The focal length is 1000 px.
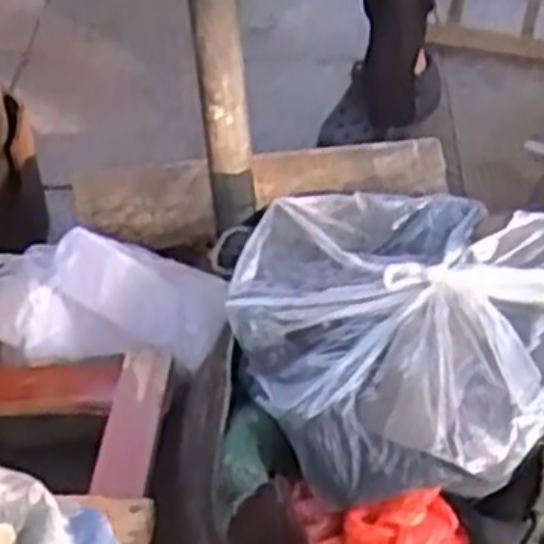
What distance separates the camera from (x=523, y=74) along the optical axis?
129.3cm

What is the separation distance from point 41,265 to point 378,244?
25.7 cm

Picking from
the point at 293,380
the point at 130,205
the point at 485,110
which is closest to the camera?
the point at 293,380

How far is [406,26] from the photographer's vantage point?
107.3 cm

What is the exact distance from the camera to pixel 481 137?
3.943 feet

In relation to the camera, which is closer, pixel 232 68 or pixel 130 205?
pixel 232 68

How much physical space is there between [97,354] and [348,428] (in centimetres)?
24.0

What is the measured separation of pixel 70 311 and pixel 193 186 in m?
0.248

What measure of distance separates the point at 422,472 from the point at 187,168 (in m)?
0.469

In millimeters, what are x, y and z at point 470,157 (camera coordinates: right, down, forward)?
(237, -136, 1185)

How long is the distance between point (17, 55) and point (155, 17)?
0.685 feet

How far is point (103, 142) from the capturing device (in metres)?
1.351

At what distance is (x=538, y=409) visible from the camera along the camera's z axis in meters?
0.597

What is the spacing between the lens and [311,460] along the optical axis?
0.606 metres

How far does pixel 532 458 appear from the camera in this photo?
2.003 feet

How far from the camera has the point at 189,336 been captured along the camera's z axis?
2.568 feet

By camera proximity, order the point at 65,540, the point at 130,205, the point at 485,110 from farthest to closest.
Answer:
the point at 485,110, the point at 130,205, the point at 65,540

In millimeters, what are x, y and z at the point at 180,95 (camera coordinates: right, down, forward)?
(-127, -244, 1389)

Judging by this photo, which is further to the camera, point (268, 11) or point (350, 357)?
point (268, 11)

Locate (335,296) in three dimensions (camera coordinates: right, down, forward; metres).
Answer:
(0.043, 0.016, 0.670)

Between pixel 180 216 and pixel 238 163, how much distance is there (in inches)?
4.33

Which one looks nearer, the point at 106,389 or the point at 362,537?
the point at 362,537

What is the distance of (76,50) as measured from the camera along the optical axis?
1.469 metres
